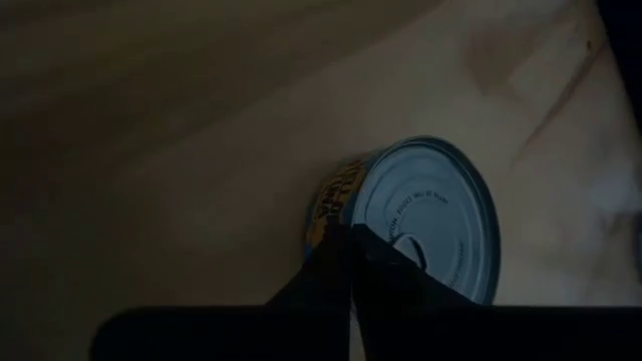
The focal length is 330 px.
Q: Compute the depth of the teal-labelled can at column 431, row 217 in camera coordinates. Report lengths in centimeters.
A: Along the camera's viewing axis, the teal-labelled can at column 431, row 217 is 14.1 centimeters out.
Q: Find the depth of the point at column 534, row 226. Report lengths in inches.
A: The distance between the lens and the point at column 534, row 226 is 8.5 inches.
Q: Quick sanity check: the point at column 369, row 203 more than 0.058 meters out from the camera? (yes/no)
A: Yes.
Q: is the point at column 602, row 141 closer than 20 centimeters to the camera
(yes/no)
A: No.
